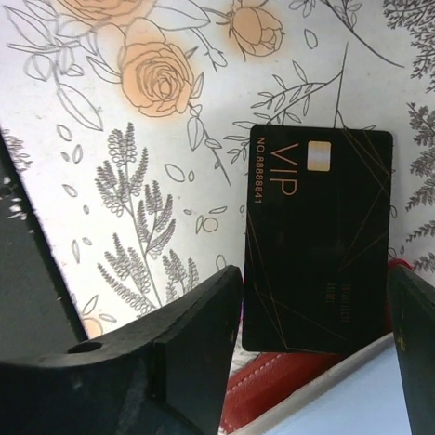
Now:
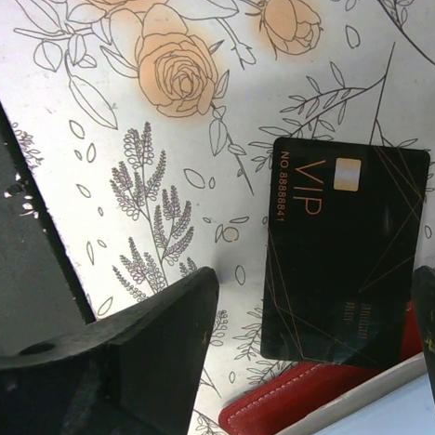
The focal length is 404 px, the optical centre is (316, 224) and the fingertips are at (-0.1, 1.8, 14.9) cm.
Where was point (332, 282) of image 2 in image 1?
[311, 263]
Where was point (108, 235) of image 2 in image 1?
[93, 233]
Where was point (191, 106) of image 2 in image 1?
[169, 106]
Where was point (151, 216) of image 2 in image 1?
[134, 211]
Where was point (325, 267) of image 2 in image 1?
[304, 248]
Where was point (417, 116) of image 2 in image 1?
[373, 105]
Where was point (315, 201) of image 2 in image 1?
[290, 182]
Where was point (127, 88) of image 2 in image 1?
[111, 93]
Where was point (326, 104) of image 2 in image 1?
[292, 98]
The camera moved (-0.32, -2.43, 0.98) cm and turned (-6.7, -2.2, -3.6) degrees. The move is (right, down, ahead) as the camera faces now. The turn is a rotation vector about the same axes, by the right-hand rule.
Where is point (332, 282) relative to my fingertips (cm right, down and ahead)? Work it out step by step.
Same point in image 1: (311, 263)
Lens distortion: small
Corrected for the turn = (311, 263) rotated by (6.7, 2.2, 3.6) degrees = (326, 216)
Parallax in y = 216 - 282 = -66 px
Pixels from centre = 216 - 224 = -8 px
Depth = (focal length * move down - pixels from centre * move ahead) / parallax = (404 * (-2.43) - (-8) * 0.98) / (-66) = (-981.72 - (-7.84)) / (-66) = -973.88 / (-66) = 14.8 cm
Right of the camera = (x - centre x) * depth / focal length = (332 - 316) * 14.8 / 404 = 0.6 cm
Down from the camera = (y - centre y) * depth / focal length = (282 - 224) * 14.8 / 404 = 2.1 cm
From the fingertips = (right, down, depth) - fingertips = (0.6, 2.1, 14.8) - (-0.1, 1.8, 14.9) = (0.7, 0.3, -0.1) cm
Would the fingertips close on that exact spot? yes
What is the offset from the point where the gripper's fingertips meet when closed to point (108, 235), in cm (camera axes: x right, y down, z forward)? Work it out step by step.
Same point in image 1: (93, 233)
Lens distortion: small
Corrected for the turn = (93, 233) rotated by (6.7, 2.2, 3.6) degrees = (113, 173)
Parallax in y = 173 - 235 = -62 px
Pixels from centre = 173 - 224 = -51 px
Depth = (focal length * move down - pixels from centre * move ahead) / parallax = (404 * (-2.43) - (-51) * 0.98) / (-62) = (-981.72 - (-49.98)) / (-62) = -931.74 / (-62) = 15.0 cm
Right of the camera = (x - centre x) * depth / focal length = (108 - 316) * 15.0 / 404 = -7.7 cm
Down from the camera = (y - centre y) * depth / focal length = (235 - 224) * 15.0 / 404 = 0.4 cm
From the fingertips = (right, down, depth) - fingertips = (-7.7, 0.4, 15.0) - (-0.1, 1.8, 14.9) = (-7.6, -1.4, 0.1) cm
Would the fingertips close on that exact spot? no
